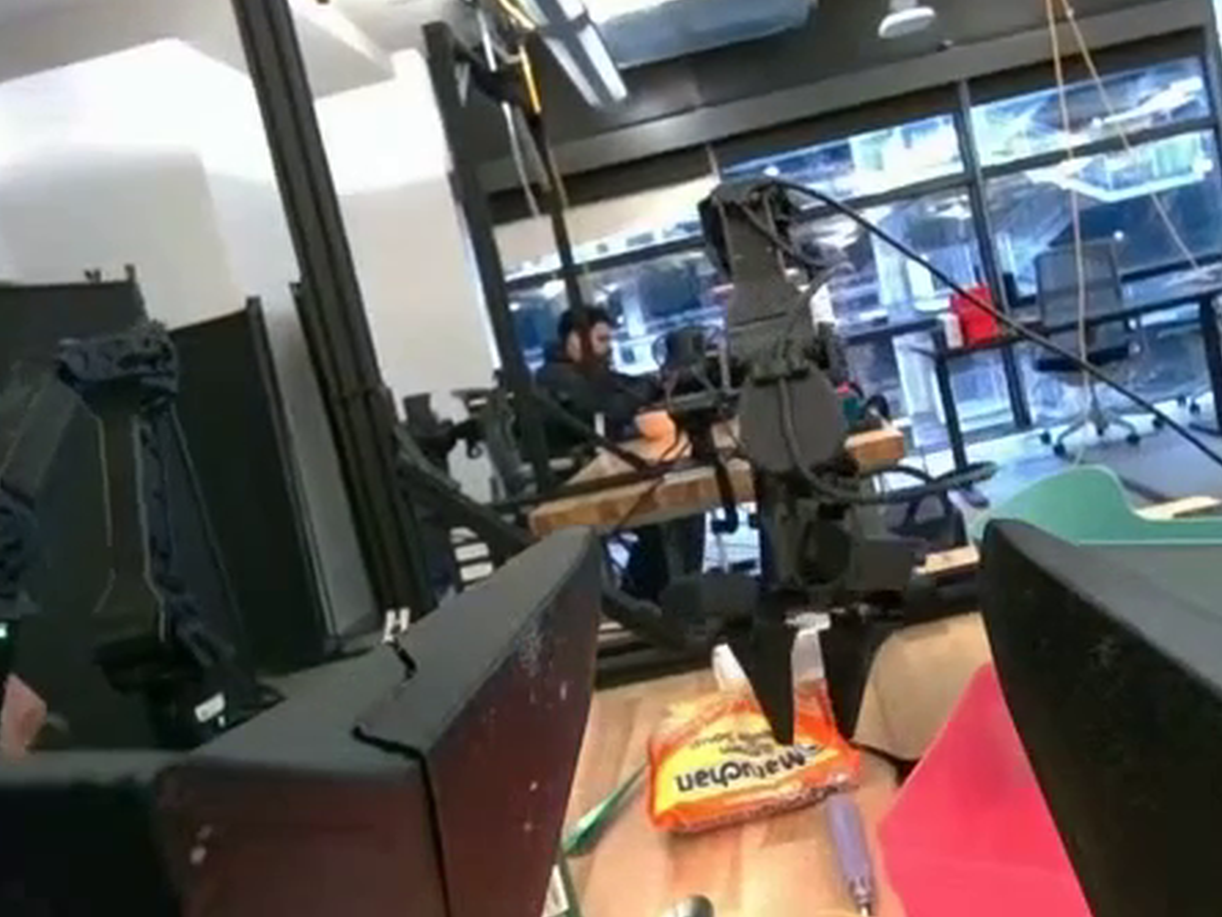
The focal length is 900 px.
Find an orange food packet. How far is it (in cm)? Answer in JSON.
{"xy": [731, 778], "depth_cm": 52.3}
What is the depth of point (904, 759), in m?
0.55
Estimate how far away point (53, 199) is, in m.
3.44
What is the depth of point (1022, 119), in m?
4.11
